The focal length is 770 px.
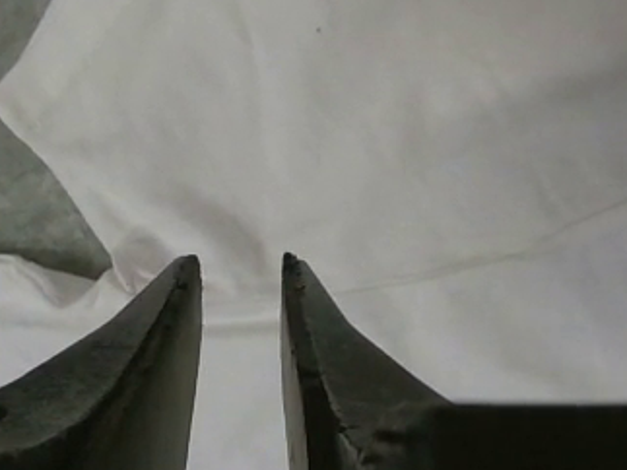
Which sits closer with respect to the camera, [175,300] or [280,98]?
[175,300]

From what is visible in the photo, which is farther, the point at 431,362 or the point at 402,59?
the point at 431,362

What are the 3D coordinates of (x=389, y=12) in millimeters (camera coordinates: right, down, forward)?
(22, -65, 220)

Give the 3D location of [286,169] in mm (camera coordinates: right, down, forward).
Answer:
(-9, -21, 245)

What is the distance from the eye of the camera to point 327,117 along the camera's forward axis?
0.235 metres

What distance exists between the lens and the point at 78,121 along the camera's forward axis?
0.871 ft

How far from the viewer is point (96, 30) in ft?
0.831

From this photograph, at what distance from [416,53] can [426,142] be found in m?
0.026

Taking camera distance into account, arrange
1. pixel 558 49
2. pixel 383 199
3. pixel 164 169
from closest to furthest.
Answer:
1. pixel 558 49
2. pixel 383 199
3. pixel 164 169

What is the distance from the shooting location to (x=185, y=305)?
124 mm

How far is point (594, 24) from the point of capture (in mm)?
204

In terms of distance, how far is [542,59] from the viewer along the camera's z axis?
0.210 m

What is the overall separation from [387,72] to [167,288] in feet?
0.408

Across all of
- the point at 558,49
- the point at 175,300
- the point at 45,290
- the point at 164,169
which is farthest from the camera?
the point at 45,290

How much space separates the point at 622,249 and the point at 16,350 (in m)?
0.228

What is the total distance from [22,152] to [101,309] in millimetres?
66

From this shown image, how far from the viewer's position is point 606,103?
0.208 m

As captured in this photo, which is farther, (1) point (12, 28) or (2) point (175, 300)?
(1) point (12, 28)

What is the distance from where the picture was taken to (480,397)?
0.244 metres

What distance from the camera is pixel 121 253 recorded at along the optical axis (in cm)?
27.5

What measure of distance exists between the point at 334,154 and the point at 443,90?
39mm

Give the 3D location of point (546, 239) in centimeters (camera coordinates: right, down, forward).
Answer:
(6.6, 0.1, 22.4)
